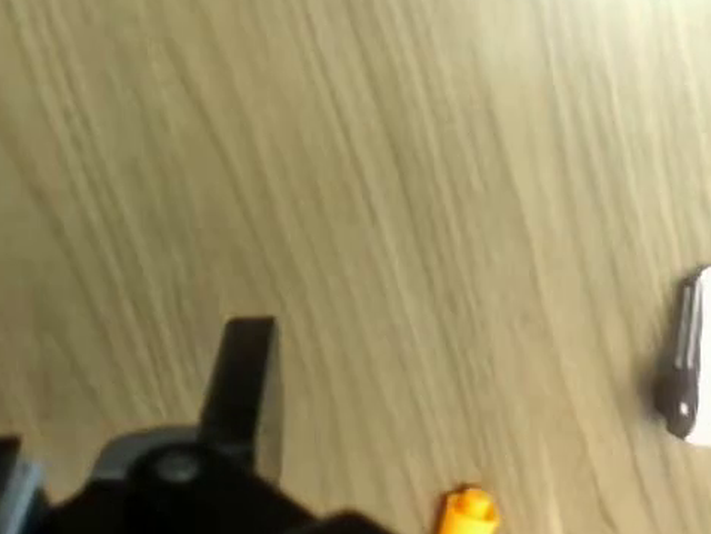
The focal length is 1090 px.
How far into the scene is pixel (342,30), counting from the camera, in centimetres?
36cm

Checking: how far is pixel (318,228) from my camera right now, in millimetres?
375mm

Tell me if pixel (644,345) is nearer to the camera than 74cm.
Yes

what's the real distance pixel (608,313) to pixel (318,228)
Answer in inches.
4in

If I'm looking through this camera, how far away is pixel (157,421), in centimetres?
40cm

